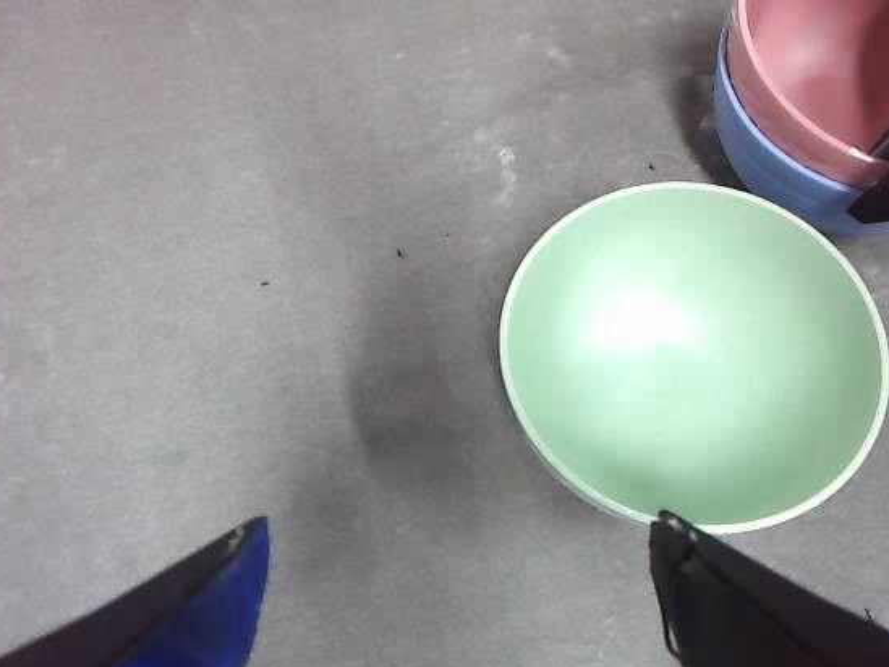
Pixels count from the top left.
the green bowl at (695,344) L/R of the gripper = right
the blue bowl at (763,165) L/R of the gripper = right
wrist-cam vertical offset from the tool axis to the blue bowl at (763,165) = 50 millimeters up
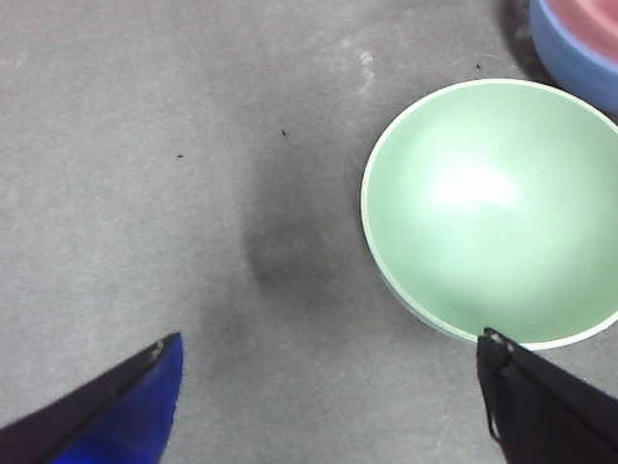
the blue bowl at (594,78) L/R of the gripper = right
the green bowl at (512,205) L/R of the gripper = right
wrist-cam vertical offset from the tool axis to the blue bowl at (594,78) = 42 millimeters up
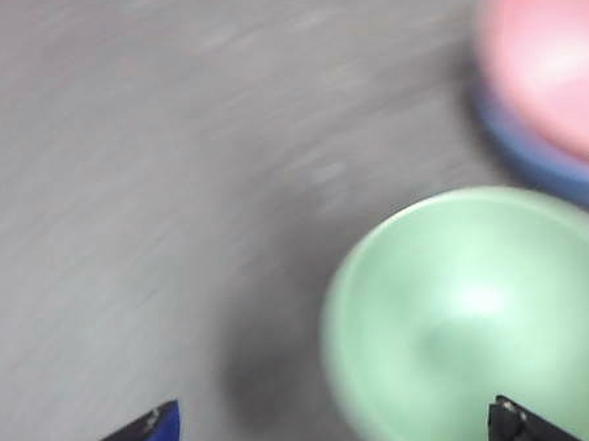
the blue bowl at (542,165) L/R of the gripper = right
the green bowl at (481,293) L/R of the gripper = right
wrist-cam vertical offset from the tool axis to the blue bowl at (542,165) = 26 millimeters up
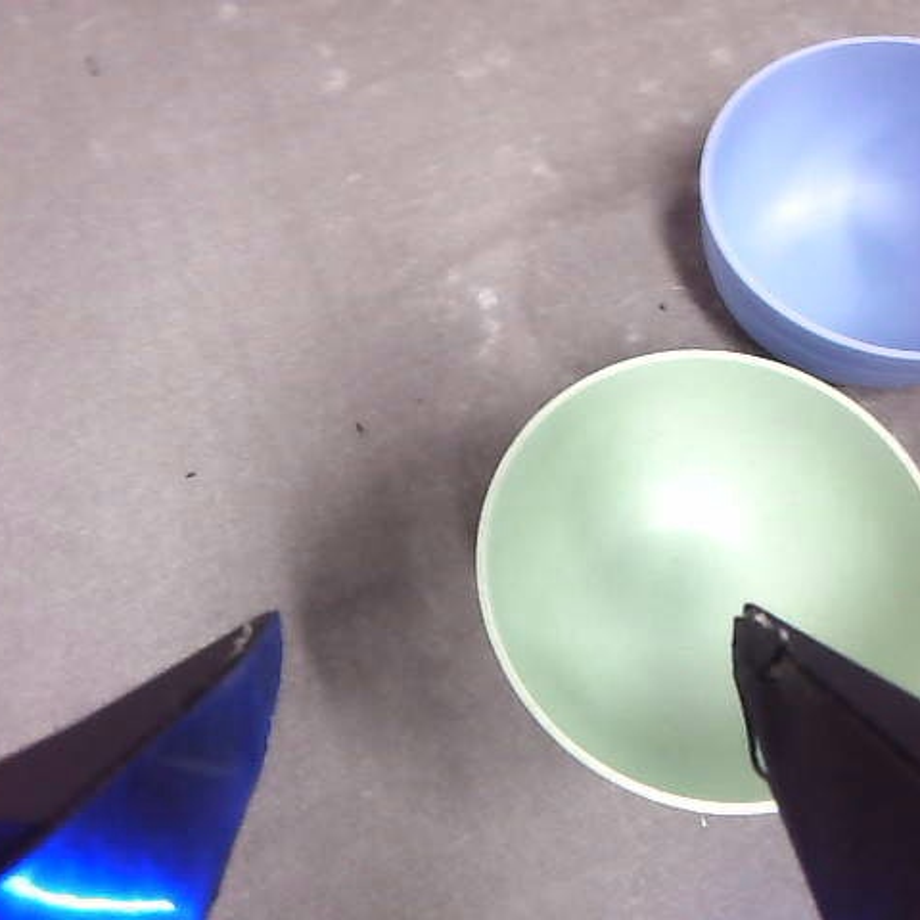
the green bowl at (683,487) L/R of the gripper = right
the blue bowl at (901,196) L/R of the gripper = right
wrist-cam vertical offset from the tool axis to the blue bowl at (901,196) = 46 millimeters up
